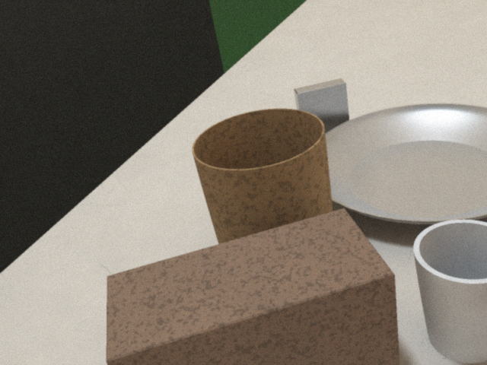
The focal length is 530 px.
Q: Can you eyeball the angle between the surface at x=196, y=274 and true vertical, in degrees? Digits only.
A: 90
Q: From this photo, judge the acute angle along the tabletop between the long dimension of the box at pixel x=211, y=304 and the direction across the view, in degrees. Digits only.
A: 13
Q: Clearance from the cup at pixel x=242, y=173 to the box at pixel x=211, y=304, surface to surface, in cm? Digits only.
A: 2.9
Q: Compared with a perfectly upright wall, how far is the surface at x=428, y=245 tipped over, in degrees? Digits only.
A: 5
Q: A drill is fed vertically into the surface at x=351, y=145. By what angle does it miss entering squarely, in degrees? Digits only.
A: 29
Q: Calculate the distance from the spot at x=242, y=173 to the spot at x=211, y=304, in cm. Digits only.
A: 9.1
